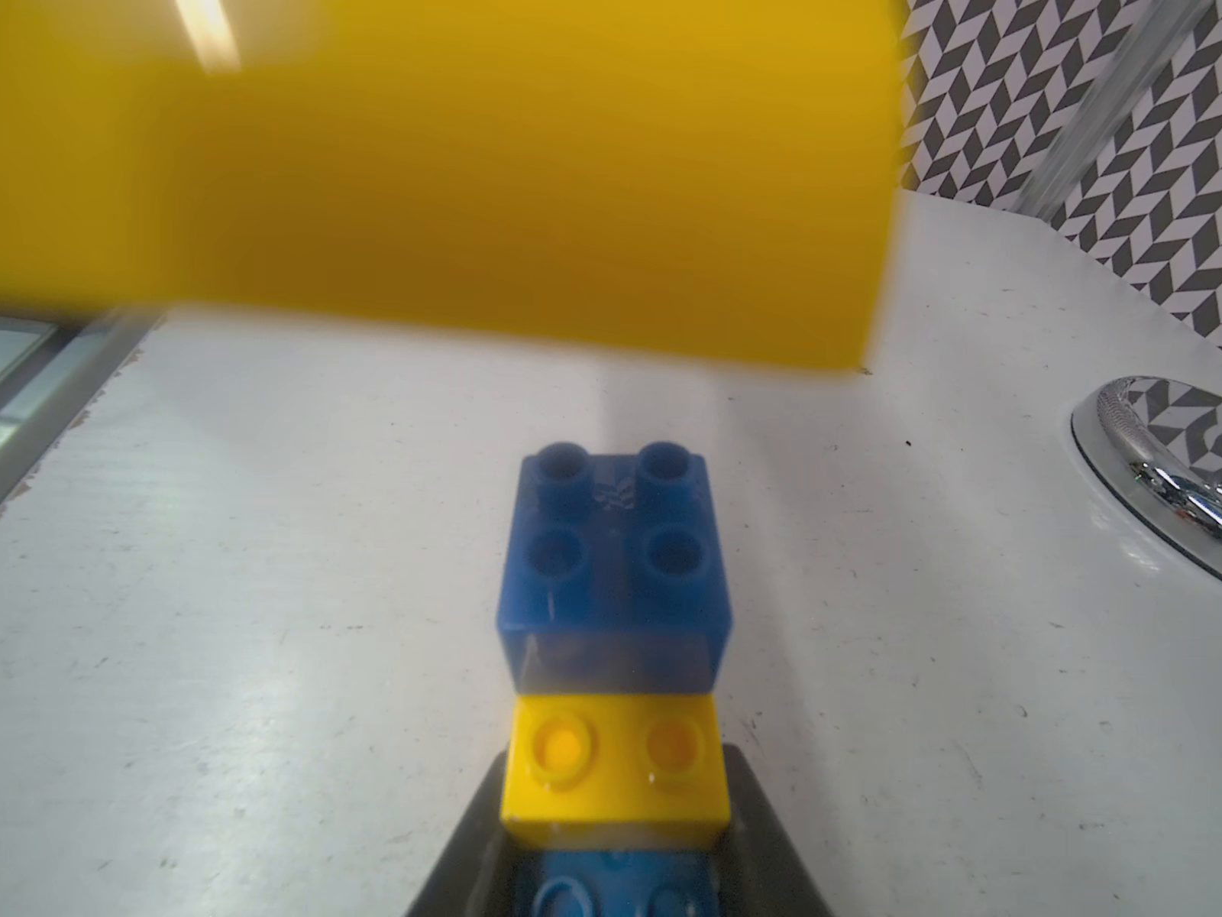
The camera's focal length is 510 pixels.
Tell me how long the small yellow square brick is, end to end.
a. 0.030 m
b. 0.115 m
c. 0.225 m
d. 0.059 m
a. 0.030 m
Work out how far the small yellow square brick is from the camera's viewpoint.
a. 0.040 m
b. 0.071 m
b. 0.071 m
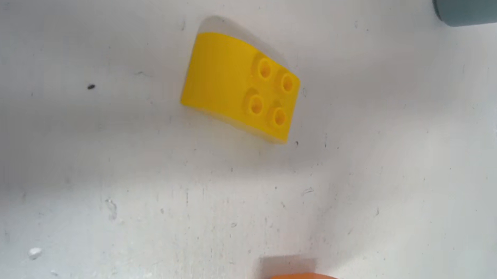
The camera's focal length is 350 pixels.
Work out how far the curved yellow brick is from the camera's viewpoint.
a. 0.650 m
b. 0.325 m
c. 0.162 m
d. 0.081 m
c. 0.162 m
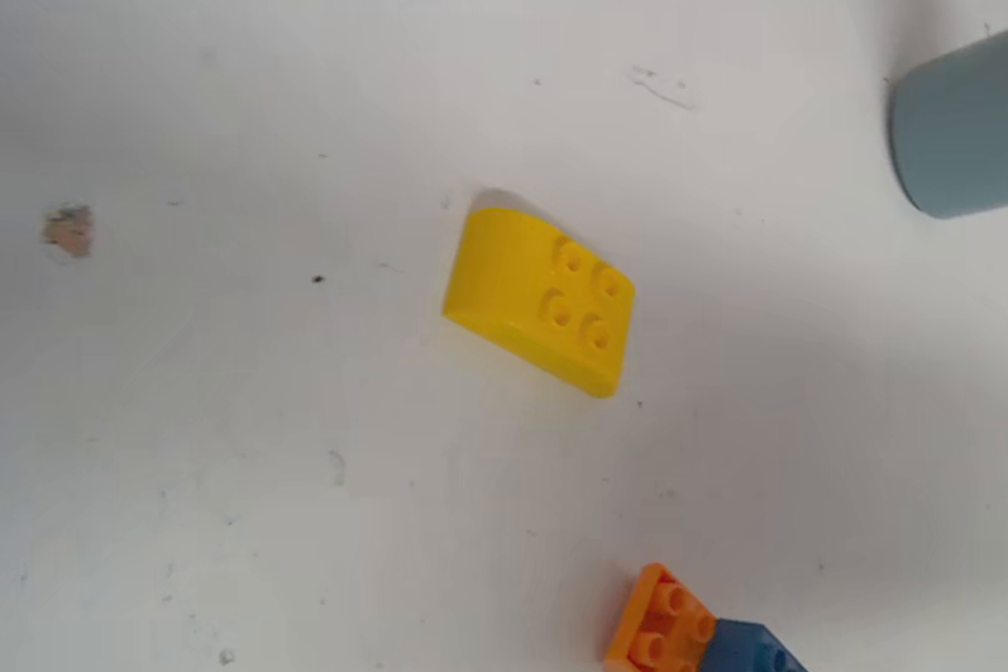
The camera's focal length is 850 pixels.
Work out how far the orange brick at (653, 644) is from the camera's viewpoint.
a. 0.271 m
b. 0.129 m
a. 0.271 m
